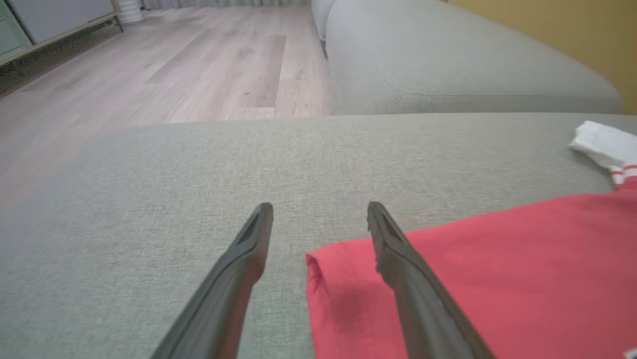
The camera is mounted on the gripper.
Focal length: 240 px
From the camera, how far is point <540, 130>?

27cm

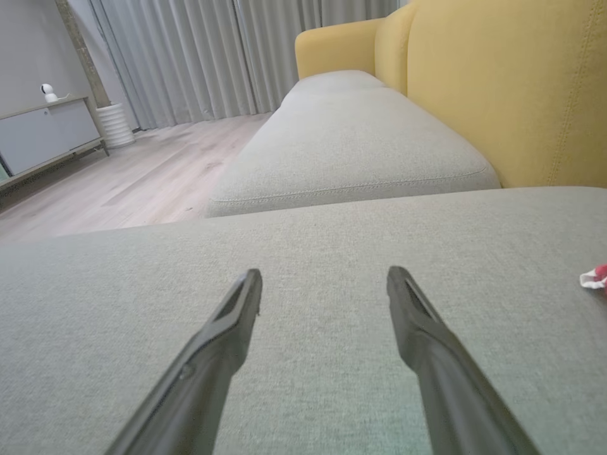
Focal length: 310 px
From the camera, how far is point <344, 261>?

26cm

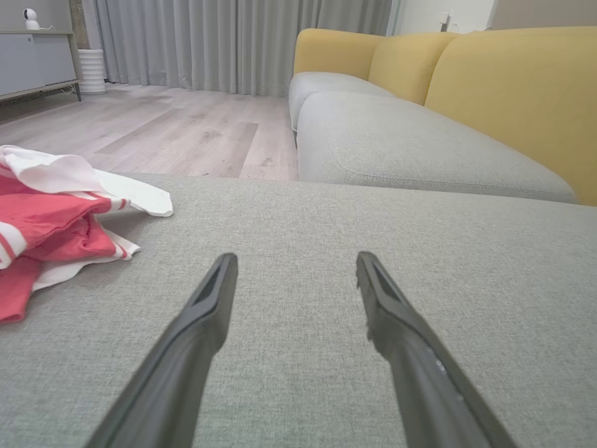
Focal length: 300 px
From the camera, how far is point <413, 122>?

89cm

